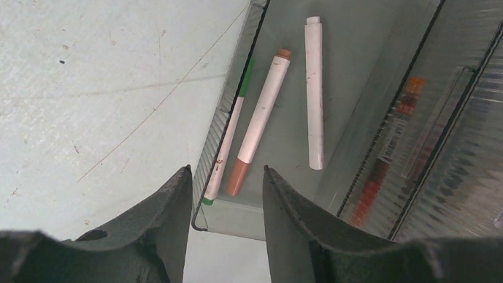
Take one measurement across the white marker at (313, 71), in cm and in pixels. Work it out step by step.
Real size ≈ 12.2 cm
Edges: (312, 17), (315, 169)
Size in the image = √((315 − 312)² + (169 − 17)²) = 152 px
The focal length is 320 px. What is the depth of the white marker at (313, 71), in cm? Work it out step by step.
Depth = focal length × real size ÷ size in the image = 320 × 12.2 ÷ 152 = 25.7 cm
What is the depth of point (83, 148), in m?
0.242
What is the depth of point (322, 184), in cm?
29.0
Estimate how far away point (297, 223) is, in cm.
8.3
